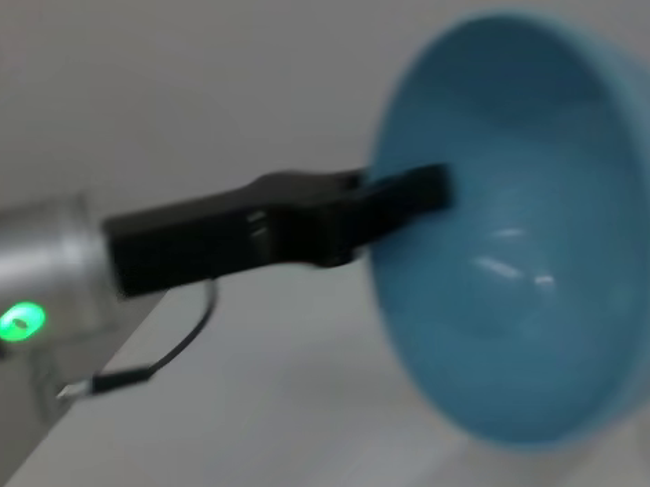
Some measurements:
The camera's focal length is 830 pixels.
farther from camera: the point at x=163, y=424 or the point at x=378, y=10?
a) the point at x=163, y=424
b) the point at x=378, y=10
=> a) the point at x=163, y=424
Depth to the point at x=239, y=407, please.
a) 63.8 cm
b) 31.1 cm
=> a) 63.8 cm
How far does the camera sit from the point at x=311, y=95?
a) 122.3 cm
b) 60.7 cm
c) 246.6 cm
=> b) 60.7 cm
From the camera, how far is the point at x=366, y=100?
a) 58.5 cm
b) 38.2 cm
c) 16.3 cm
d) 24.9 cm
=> a) 58.5 cm
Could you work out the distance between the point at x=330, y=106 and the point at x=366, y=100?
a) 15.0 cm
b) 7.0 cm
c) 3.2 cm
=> c) 3.2 cm
